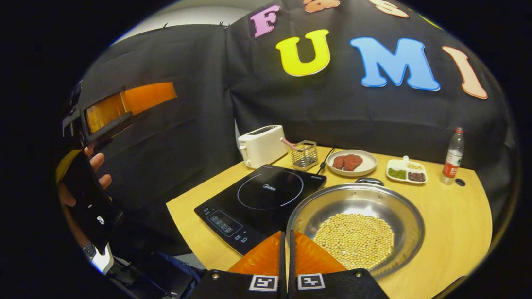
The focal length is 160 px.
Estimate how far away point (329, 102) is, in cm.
67.0
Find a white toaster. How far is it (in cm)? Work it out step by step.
Pixel: (262, 148)
Endpoints: (241, 154), (280, 139)
Apparent size = sqrt((280 - 241)^2 + (154 - 139)^2) = 42 px
Real size: about 18.9 cm
Distance = focal length * real size / apparent size = 160 * 18.9 / 42 = 72.0 cm
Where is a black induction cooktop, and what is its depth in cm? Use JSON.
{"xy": [245, 213], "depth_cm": 36.4}
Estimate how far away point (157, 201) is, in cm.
85.2
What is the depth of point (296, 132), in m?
0.860
